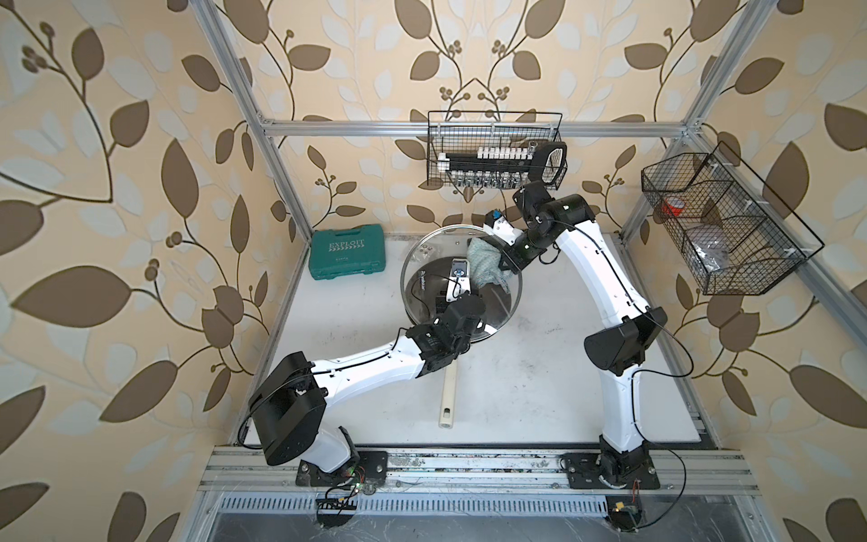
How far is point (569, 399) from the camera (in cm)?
86.4
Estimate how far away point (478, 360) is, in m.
0.92
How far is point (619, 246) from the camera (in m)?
1.23
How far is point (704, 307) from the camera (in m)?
0.90
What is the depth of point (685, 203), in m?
0.90
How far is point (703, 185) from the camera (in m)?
0.85
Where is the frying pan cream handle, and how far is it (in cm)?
(450, 376), 78.9 cm
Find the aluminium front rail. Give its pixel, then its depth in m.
(231, 469), 0.765 m
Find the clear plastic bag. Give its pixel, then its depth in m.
(714, 254), 0.737 m
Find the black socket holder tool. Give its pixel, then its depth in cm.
(541, 163), 85.1 cm
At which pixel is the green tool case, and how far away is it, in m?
(361, 248), 1.125 m
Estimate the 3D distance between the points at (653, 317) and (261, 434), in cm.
59.5
